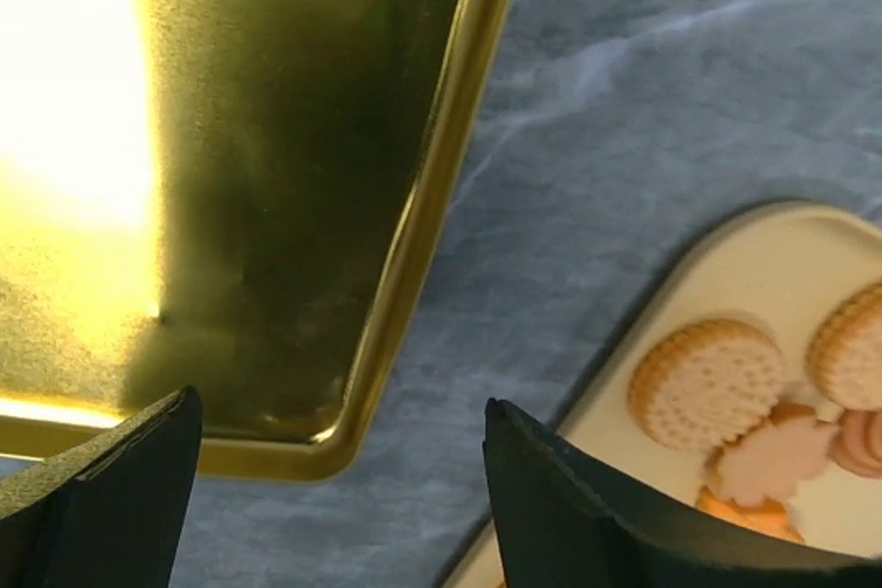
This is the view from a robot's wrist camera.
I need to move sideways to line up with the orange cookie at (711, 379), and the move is 11.4cm right.
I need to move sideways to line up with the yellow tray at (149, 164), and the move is 5.0cm left.
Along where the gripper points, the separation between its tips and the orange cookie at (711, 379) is 3.8cm.
